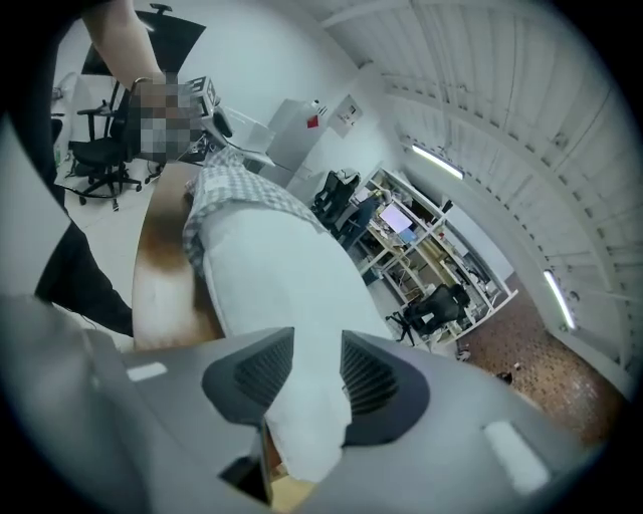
Input: Could you tell me how far apart pixel [385, 130] and pixel [364, 120] really are? In meters, please. Reply in plain English.
Output: My estimate is 0.65 metres.
Input: So how far away from us is pixel [364, 120] in this picture? In meters, please. Reply in plain English.
Output: Maybe 2.00 metres.
Input: how far pixel [393, 166] from pixel [277, 150]
In meters, please. Reply in plain English.
Output: 3.02 metres
Input: I'm wondering how far pixel [363, 214] is from pixel [379, 165]. In meters, please. Reply in plain English.
Output: About 1.77 metres, straight-line.
Input: the depth at pixel [277, 150]? In meters, please. Reply in plain English.
Output: 1.54 metres, roughly.
